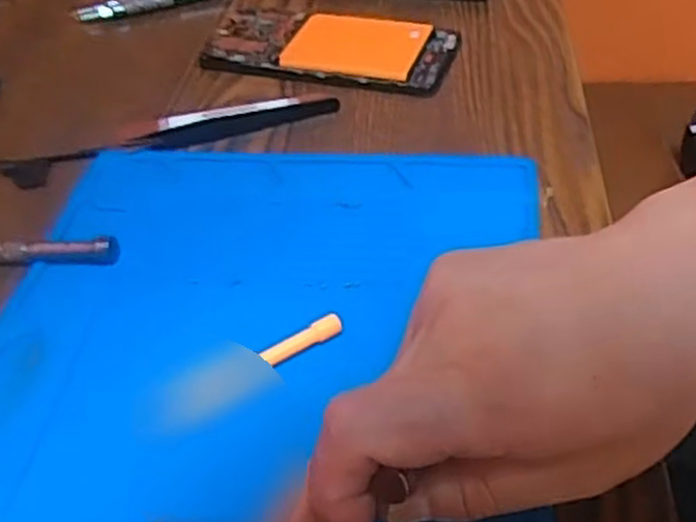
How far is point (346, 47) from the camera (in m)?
0.47
